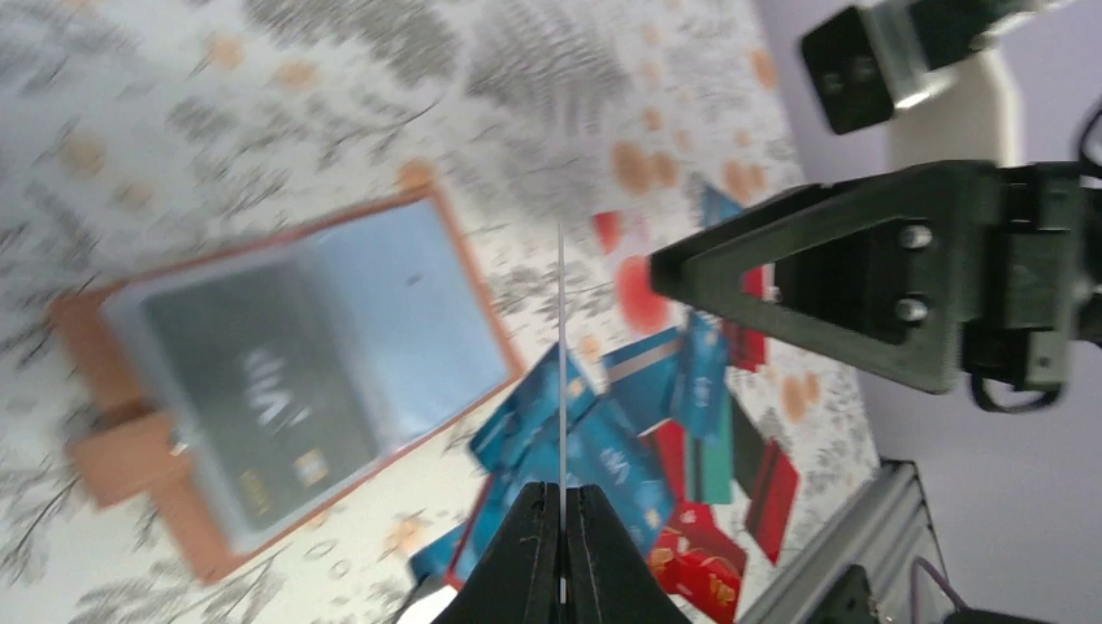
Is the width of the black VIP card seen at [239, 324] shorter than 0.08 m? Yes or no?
Yes

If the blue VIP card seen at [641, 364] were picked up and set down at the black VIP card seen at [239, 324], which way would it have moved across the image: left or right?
left

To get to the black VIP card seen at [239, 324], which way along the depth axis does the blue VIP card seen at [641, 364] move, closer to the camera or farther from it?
closer

